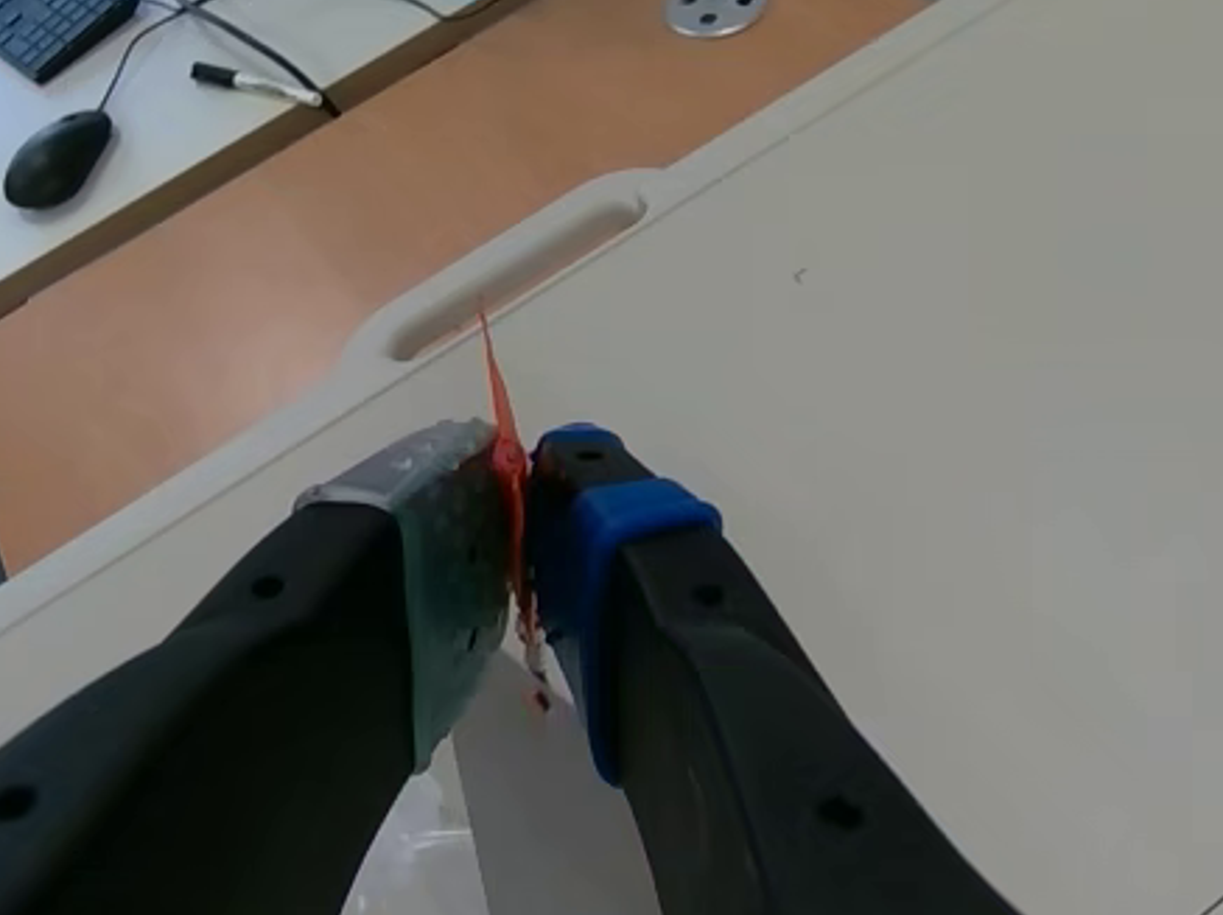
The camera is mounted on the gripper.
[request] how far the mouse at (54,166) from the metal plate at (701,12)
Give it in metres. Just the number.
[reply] 0.495
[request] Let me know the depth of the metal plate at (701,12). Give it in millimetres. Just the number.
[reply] 788
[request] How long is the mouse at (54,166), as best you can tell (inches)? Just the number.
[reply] 4.0
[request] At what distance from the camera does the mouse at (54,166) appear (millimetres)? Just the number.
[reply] 817
